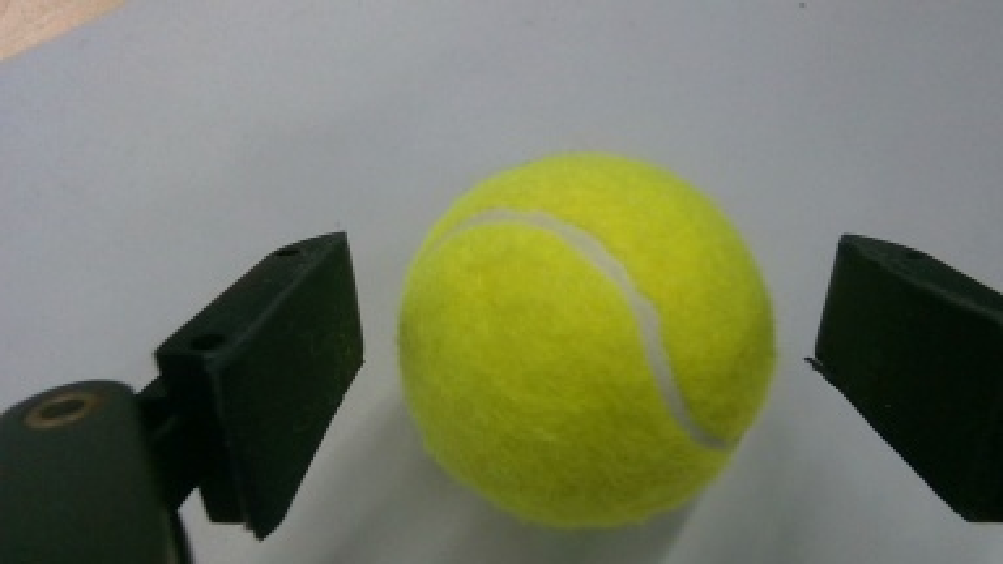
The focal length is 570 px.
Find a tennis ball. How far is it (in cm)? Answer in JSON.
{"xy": [586, 343], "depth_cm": 7.4}
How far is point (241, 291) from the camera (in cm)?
7.8
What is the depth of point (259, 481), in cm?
7.1
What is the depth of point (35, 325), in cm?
12.3
